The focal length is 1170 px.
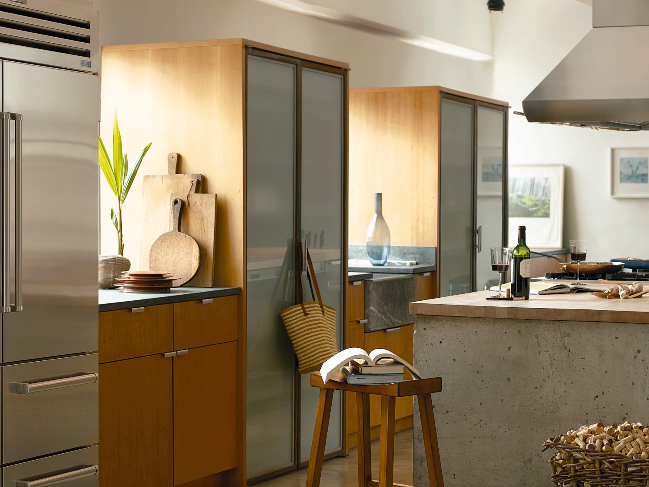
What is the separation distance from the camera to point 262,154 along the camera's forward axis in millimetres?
5523

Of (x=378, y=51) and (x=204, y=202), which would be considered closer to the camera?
(x=204, y=202)

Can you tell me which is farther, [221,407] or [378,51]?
[378,51]

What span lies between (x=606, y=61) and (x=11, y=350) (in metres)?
3.14

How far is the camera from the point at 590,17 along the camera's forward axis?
1019cm

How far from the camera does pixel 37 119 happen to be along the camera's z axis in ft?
13.6

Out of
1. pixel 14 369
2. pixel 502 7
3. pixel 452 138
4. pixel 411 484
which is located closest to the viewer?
pixel 14 369

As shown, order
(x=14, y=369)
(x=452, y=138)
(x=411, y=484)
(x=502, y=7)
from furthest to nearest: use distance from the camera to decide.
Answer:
(x=502, y=7) → (x=452, y=138) → (x=411, y=484) → (x=14, y=369)

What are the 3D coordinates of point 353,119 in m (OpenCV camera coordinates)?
(0.19, -0.82, 7.74)

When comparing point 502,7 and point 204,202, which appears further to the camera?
point 502,7

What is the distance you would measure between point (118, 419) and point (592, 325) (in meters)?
1.89

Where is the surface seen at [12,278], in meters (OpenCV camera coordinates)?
(-1.06, 0.12, 4.00)

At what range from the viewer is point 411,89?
763 cm

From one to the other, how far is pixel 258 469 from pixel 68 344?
1.57 m

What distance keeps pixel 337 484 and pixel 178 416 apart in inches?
36.3

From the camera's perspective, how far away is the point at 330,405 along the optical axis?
4504 millimetres

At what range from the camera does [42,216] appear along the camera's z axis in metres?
4.16

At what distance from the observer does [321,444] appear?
4.22 meters

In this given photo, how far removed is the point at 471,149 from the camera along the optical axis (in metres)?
8.10

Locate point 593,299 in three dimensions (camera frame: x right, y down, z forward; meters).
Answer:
(1.09, 0.23, 4.71)

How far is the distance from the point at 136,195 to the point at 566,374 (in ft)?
7.56

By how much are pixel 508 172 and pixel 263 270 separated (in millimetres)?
3937

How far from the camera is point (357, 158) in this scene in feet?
25.4
